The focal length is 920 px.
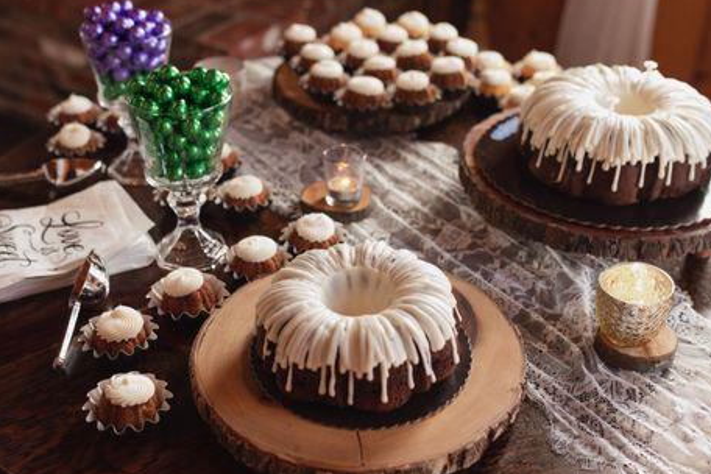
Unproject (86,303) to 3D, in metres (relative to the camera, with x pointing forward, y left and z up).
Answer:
(1.31, 0.39, -0.10)

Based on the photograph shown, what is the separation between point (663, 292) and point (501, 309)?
0.23 m

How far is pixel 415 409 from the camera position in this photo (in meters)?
1.04

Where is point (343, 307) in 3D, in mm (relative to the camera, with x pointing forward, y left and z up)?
(1126, 14, -87)

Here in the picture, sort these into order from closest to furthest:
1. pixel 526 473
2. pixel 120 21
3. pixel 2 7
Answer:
pixel 526 473 → pixel 120 21 → pixel 2 7

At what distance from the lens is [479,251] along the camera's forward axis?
1.43 metres

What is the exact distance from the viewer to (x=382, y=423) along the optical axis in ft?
3.36

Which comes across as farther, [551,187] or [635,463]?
[551,187]

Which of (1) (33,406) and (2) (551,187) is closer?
(1) (33,406)

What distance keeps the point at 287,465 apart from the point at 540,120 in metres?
0.67

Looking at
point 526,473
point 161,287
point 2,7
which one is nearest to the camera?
point 526,473

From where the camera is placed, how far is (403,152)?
1.68 metres

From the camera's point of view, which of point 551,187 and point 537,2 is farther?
point 537,2

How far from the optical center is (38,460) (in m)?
1.06

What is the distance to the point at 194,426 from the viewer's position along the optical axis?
110cm

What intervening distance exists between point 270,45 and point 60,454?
1.76 m

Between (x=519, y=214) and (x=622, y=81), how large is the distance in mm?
304

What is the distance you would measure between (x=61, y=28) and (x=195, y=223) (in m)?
1.71

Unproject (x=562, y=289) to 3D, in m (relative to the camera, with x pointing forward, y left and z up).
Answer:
(1.35, -0.30, -0.08)

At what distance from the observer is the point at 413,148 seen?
1.69 meters

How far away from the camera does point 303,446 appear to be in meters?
0.99

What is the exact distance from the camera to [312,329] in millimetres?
1018

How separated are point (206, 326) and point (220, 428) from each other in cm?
18
